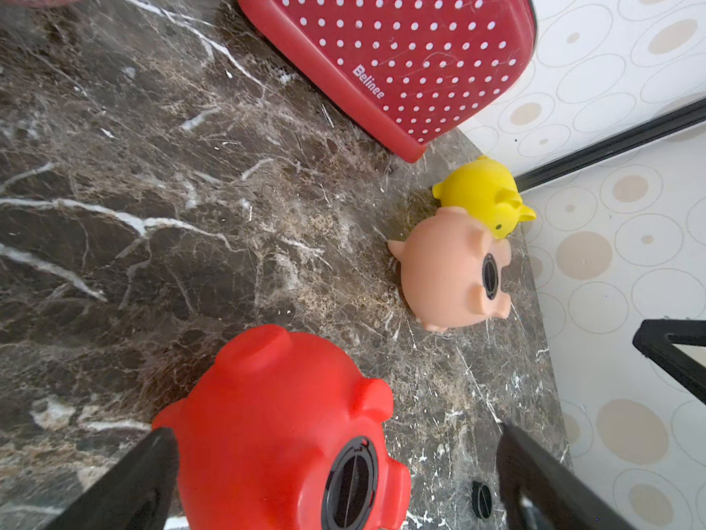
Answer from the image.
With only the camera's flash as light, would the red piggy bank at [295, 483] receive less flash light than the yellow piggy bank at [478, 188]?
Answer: no
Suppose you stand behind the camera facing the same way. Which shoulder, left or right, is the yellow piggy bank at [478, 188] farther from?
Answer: left
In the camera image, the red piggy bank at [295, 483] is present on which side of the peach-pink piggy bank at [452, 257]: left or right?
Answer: left
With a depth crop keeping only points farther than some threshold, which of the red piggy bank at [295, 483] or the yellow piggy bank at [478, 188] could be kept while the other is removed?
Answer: the yellow piggy bank
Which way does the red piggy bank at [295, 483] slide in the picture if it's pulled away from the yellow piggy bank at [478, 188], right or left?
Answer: left
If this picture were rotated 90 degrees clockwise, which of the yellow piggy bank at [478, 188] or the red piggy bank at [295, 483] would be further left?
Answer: the red piggy bank
